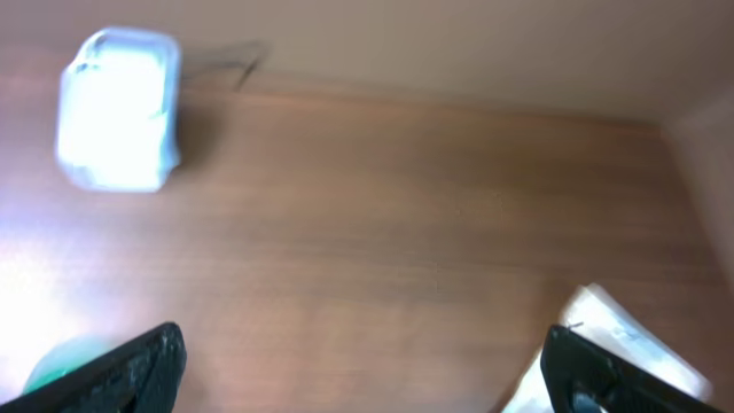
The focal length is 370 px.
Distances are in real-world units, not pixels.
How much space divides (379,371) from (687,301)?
0.430 meters

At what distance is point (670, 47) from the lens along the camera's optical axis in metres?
0.476

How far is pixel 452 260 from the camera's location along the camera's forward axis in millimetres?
453

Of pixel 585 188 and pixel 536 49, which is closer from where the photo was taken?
pixel 536 49

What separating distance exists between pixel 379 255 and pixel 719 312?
46.8cm

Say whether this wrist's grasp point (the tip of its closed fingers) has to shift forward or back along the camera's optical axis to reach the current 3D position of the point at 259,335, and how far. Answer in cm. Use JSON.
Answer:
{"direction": "forward", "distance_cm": 28.8}

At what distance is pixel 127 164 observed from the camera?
0.386 meters

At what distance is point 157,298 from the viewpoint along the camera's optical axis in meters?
0.379

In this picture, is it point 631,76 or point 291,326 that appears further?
point 631,76

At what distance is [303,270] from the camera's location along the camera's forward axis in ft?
1.367

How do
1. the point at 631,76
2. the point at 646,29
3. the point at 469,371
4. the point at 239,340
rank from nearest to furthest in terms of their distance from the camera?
the point at 239,340
the point at 469,371
the point at 646,29
the point at 631,76

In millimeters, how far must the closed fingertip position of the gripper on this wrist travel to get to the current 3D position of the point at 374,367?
326

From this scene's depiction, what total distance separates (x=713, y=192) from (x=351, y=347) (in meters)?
0.600

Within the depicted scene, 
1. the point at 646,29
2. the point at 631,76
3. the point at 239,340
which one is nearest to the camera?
the point at 239,340

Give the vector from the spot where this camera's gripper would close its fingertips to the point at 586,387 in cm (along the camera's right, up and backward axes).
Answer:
(4.7, -0.3, 1.8)

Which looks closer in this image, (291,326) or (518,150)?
(291,326)

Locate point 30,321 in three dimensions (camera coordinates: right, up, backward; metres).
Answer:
(-0.318, -0.111, -0.352)

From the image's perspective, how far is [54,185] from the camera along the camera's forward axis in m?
0.405

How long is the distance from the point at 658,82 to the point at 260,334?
0.638m

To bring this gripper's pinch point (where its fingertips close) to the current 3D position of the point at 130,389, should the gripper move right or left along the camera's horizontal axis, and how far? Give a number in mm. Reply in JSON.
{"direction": "left", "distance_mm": 46}

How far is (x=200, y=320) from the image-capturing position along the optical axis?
1.242ft

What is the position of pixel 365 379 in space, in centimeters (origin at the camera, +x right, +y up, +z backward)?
(0.2, -18.0, -38.4)

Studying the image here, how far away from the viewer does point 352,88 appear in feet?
1.732

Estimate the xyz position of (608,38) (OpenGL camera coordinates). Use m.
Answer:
(0.306, 0.209, -0.460)

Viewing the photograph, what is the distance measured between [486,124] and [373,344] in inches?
13.87

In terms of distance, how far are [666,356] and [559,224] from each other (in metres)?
0.195

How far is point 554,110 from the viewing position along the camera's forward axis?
0.584 metres
